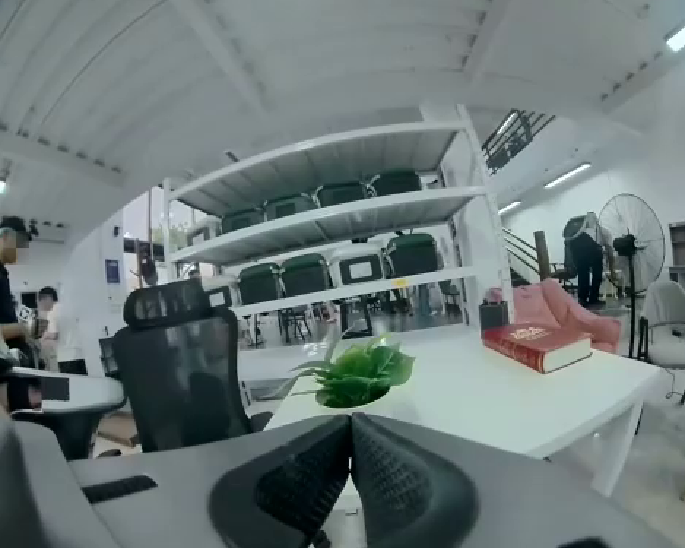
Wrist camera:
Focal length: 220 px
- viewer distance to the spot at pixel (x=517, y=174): 4.21 metres
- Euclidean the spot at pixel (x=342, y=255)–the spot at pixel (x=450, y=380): 0.96 metres
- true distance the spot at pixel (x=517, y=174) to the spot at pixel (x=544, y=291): 4.51 metres
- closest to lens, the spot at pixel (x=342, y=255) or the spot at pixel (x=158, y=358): the spot at pixel (x=158, y=358)
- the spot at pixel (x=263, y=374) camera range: 1.30 metres
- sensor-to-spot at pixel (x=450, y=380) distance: 0.46 metres
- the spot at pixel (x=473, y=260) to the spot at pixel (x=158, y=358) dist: 1.95 metres
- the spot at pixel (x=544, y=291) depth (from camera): 1.40 metres
